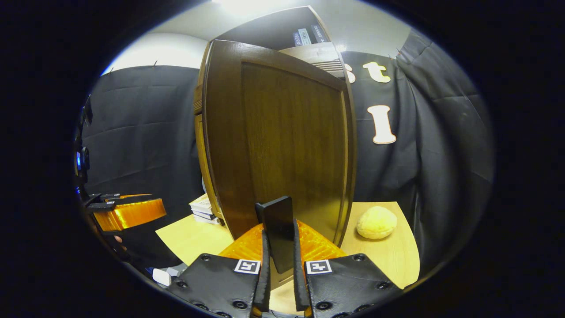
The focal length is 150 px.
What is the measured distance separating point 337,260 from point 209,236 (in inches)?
27.32

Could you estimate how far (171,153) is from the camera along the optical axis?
946mm

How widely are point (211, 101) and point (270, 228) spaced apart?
133 millimetres

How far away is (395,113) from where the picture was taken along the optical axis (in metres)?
0.735

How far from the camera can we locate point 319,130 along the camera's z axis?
0.209m

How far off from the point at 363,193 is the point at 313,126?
94.3 centimetres

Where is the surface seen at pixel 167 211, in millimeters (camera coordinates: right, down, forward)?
(-1041, 493, 876)

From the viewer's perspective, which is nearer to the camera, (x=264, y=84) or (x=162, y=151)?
(x=264, y=84)

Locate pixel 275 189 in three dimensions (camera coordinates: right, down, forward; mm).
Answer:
(-9, 34, 159)

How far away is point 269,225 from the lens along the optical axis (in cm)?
11.1

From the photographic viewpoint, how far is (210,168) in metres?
0.107

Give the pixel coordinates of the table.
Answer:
(393, 256)

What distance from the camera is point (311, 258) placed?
73 millimetres

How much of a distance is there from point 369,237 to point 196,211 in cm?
85.9

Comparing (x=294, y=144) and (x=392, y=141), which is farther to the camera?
(x=392, y=141)

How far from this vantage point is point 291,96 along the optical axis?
0.161 meters

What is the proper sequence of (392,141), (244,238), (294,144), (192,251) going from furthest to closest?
1. (392,141)
2. (192,251)
3. (294,144)
4. (244,238)

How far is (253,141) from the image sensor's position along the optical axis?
0.448ft
